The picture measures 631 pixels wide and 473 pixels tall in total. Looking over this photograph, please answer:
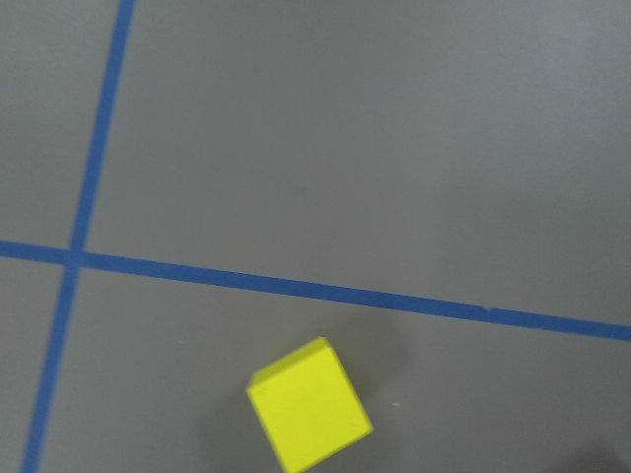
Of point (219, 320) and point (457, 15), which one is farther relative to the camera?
point (457, 15)

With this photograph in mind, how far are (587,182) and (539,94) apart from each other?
70 millimetres

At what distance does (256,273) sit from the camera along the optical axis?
0.295m

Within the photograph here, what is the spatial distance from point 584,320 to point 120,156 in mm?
325

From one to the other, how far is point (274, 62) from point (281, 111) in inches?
1.34

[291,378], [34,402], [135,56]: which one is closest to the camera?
[291,378]

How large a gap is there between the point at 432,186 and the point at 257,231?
0.394 feet

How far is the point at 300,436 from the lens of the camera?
0.790ft

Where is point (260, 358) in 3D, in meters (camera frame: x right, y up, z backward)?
(-0.035, -0.076, -0.291)

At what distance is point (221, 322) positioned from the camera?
29.1 centimetres

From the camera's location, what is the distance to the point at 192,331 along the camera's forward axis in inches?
11.38

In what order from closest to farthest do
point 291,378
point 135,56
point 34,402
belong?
point 291,378, point 34,402, point 135,56

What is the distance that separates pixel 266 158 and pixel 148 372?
0.155 meters

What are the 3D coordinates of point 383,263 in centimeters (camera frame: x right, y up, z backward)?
(4.4, -1.7, -30.1)

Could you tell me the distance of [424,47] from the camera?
315mm

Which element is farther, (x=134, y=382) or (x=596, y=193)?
(x=596, y=193)

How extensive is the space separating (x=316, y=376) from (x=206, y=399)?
0.279 feet

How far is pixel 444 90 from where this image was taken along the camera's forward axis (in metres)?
0.313

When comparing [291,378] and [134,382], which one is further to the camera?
[134,382]

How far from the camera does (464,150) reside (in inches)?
12.25

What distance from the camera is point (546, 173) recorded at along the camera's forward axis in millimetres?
314

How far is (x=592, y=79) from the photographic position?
32.2 cm

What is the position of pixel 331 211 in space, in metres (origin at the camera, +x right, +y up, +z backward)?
(0.011, 0.018, -0.301)
